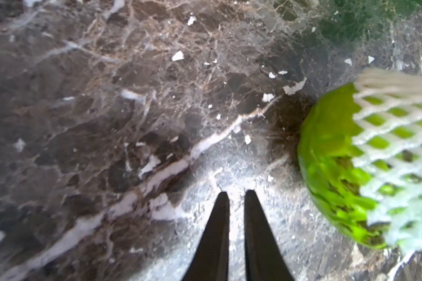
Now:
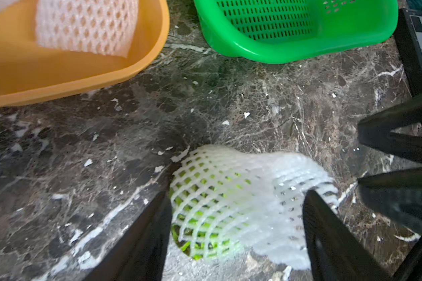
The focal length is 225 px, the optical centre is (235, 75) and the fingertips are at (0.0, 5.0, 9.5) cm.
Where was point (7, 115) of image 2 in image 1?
out of view
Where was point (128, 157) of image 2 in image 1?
[231, 67]
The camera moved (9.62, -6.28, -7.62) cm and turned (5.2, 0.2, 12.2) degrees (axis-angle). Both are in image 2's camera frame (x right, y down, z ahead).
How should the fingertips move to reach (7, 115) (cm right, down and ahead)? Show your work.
Same point in image 1: out of view, so can't triangulate
Depth by eye: about 18.0 cm
Right of the camera: about -18.3 cm
Down from the camera: about 3.0 cm
From the fingertips = (right, down, depth) - fingertips = (-18.3, 3.0, 18.0) - (0.0, 5.0, 9.5) = (-18.3, -2.0, 8.5) cm
If I closed now, would that point be between the fingertips? no
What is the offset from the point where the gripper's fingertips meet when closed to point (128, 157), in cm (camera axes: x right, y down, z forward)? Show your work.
Same point in image 1: (231, 67)
Lens distortion: small
With the camera's turn undone = (231, 67) rotated by (-5.2, -0.2, -12.2) degrees = (231, 88)
Disparity in x = 231 - 128 = 103 px
Pixels from centre = 231 - 235 = -4 px
Depth = (focal length * move right - pixels from centre * move ahead) / disparity = (225 * 9.62 - (-4) * (-7.62)) / 103 = (2164.5 - 30.48) / 103 = 2134.02 / 103 = 20.7 cm
Right of the camera: about -9.8 cm
Down from the camera: about 7.1 cm
From the fingertips = (right, down, depth) - fingertips = (-9.8, 7.1, 20.7) - (0.0, 5.0, 9.5) = (-9.8, 2.1, 11.2) cm
If I closed now, would that point be between the fingertips? no
